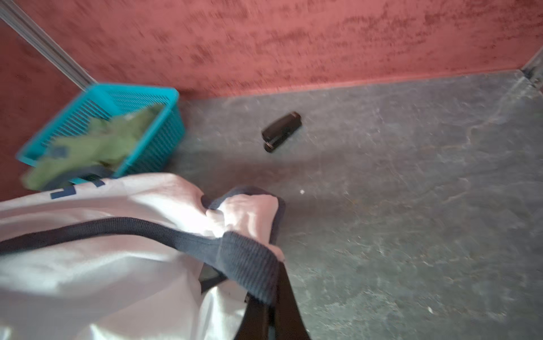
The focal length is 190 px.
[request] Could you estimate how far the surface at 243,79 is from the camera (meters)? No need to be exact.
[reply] approx. 0.55 meters
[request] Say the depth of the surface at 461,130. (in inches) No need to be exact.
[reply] approx. 14 inches
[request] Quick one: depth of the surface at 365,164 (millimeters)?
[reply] approx. 376 millimeters
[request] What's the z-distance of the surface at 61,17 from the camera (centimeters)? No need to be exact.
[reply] approx. 47 centimeters
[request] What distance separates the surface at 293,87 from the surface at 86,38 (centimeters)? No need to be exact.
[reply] approx. 57 centimeters
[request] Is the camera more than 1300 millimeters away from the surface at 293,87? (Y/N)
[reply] N
